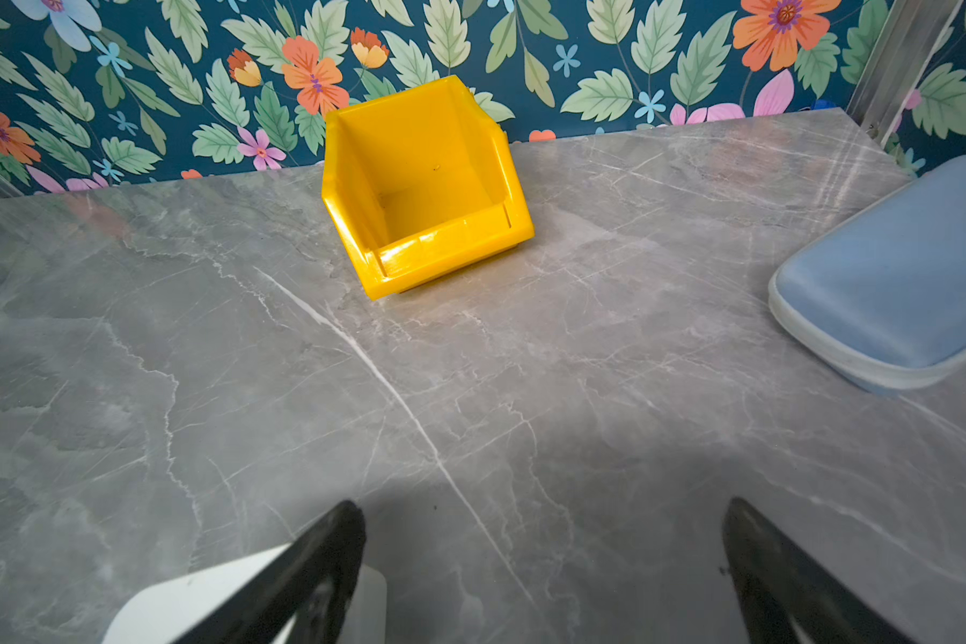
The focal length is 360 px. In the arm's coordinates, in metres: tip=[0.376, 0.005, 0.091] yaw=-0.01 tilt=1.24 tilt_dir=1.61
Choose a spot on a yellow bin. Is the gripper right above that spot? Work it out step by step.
Yellow bin: at (424, 199)
Going straight down, the gripper lands at: (555, 579)
Error right in the image ~ -0.110 m
Error up in the image ~ 0.284 m
Image right, in the arm's axes = (cos(yaw), sin(yaw)) = (cos(-0.01), sin(-0.01)) = (1.000, -0.010)
Image up, in the arm's axes = (-sin(yaw), cos(yaw)) = (0.010, 1.000)
Move = error right * image right + error up * image up = -0.110 * (1.000, -0.010) + 0.284 * (0.010, 1.000) = (-0.107, 0.285) m
Goal = tip + move = (0.376, 0.005) + (-0.107, 0.285) = (0.269, 0.290) m
Distance to move = sqrt((-0.107)**2 + 0.285**2) = 0.304 m
Lined up (within 0.02 m)? 0.304 >= 0.02, so no
